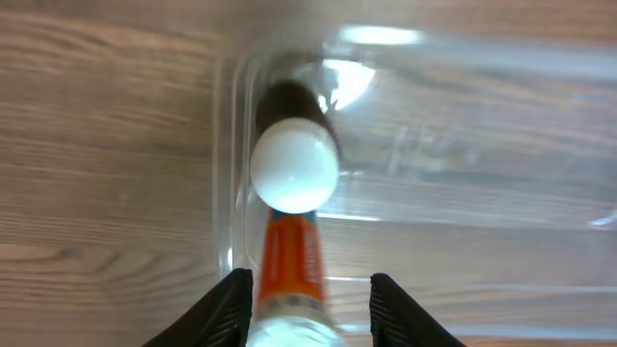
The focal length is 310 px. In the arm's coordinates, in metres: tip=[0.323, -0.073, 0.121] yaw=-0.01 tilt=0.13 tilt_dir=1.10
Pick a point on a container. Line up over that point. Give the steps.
Container: at (469, 207)
Where the gripper would land: (298, 159)
Offset right in the image ≈ 0.132 m
Offset up in the image ≈ -0.040 m
Image right, in the arm's axes = (cos(yaw), sin(yaw)) = (cos(-0.01), sin(-0.01)) = (1.000, -0.010)
Image up, in the arm's axes = (-sin(yaw), cos(yaw)) = (0.010, 1.000)
Move = offset right * image right + offset up * image up = 0.132 * (1.000, -0.010) + (-0.040) * (0.010, 1.000) = (0.132, -0.041) m
Target = tip + move = (0.323, -0.073) + (0.132, -0.041) = (0.455, -0.114) m
Distance to move = sqrt(0.132^2 + (-0.041)^2) = 0.138 m
Lined up to begin with (within 0.02 m)? 0.138 >= 0.02, so no
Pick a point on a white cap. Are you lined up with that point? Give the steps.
White cap: at (294, 160)
Where the gripper would land: (298, 159)
Offset right in the image ≈ -0.003 m
Offset up in the image ≈ 0.035 m
Image right, in the arm's axes = (cos(yaw), sin(yaw)) = (cos(-0.01), sin(-0.01)) = (1.000, -0.010)
Image up, in the arm's axes = (-sin(yaw), cos(yaw)) = (0.010, 1.000)
Move = offset right * image right + offset up * image up = -0.003 * (1.000, -0.010) + 0.035 * (0.010, 1.000) = (-0.003, 0.035) m
Target = tip + move = (0.323, -0.073) + (-0.003, 0.035) = (0.320, -0.038) m
Distance to move = sqrt((-0.003)^2 + 0.035^2) = 0.035 m
Lined up (within 0.02 m)? 0.035 >= 0.02, so no
